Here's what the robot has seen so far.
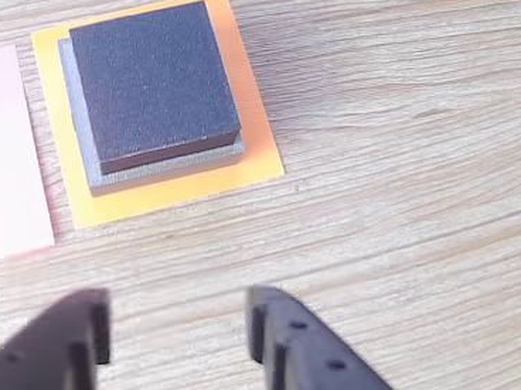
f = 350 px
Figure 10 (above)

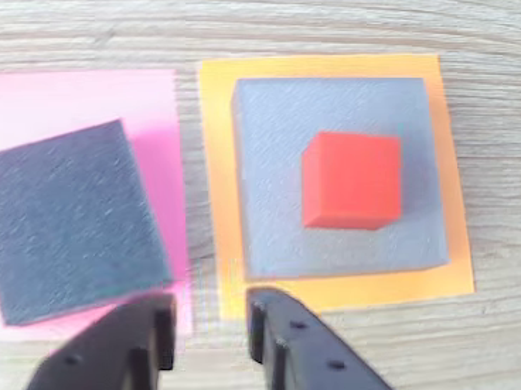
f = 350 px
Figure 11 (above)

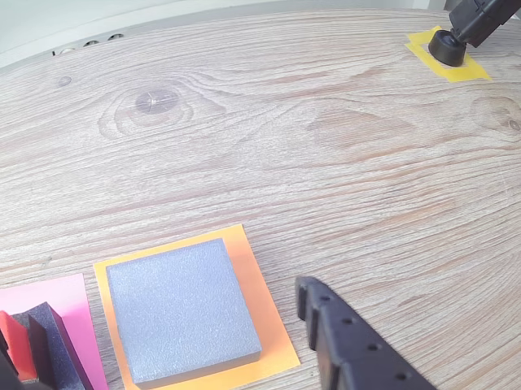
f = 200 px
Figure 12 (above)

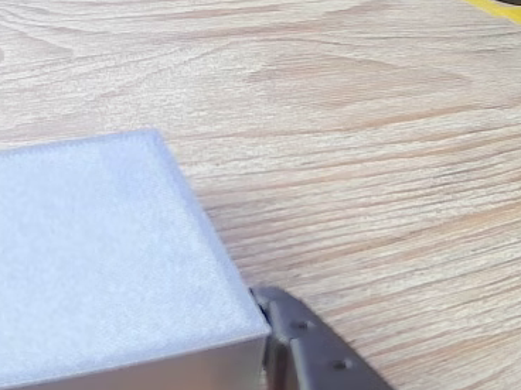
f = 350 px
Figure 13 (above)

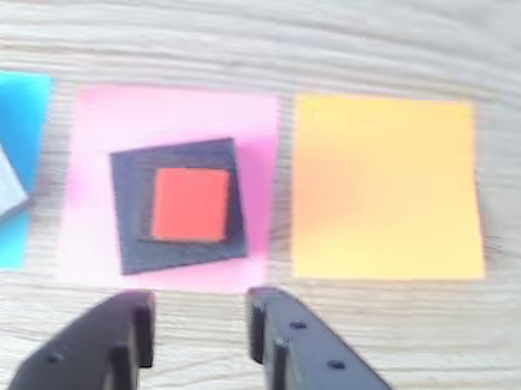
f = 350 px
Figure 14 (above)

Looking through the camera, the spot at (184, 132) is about 28.6 cm away.
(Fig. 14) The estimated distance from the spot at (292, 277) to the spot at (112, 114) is 20.2 cm.
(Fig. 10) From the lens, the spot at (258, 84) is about 30.4 cm away.
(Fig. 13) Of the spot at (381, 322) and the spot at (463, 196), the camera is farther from the spot at (463, 196).
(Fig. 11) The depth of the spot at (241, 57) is 24.4 cm.
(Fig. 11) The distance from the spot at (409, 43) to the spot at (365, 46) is 3.3 cm.
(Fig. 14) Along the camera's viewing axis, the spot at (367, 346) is 32.5 cm out.
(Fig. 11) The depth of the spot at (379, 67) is 27.3 cm.
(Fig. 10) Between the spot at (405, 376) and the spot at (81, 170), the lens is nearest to the spot at (81, 170).
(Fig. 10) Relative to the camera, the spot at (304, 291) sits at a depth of 31.1 cm.
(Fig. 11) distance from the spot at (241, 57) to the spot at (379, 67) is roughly 10.2 cm
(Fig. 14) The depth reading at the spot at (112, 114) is 27.3 cm.
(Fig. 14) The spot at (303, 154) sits 30.9 cm from the camera.
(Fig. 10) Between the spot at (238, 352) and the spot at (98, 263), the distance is 12.8 cm.
